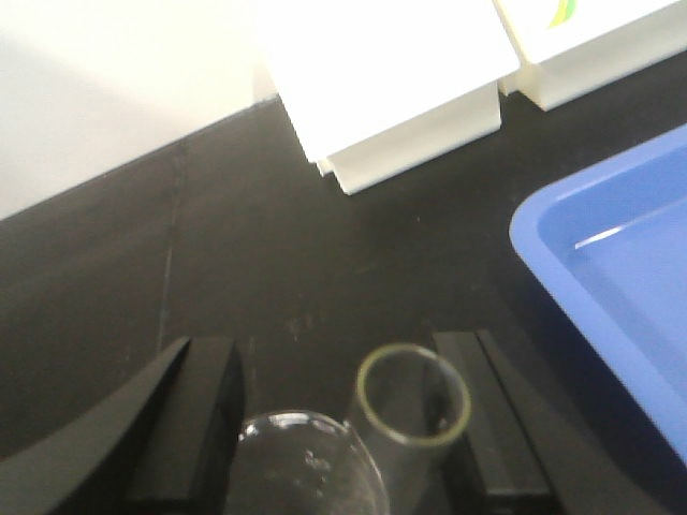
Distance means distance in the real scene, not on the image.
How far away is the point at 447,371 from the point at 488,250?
9.08 inches

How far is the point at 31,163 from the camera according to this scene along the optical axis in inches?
24.64

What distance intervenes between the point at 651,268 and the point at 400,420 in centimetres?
22.4

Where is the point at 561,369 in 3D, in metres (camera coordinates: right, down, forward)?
(0.105, 0.061, 0.243)

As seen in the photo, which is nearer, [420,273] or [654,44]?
[420,273]

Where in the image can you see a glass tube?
[413, 398]

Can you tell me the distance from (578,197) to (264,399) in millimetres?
200

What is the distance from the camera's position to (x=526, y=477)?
0.073 m

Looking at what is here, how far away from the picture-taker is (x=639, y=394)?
19.1cm

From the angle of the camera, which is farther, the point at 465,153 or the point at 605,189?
the point at 465,153

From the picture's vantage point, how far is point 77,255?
0.516 meters

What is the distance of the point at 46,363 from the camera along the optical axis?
404 mm

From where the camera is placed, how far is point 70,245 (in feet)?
1.767

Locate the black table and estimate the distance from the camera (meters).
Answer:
(216, 269), 0.408 meters

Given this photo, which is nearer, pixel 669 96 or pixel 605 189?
pixel 605 189

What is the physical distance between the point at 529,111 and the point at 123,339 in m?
0.346

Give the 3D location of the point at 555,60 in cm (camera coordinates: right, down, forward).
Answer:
(15.3, -11.9, 36.3)

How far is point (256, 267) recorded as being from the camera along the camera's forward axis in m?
0.390

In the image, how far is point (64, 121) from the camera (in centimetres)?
60.4
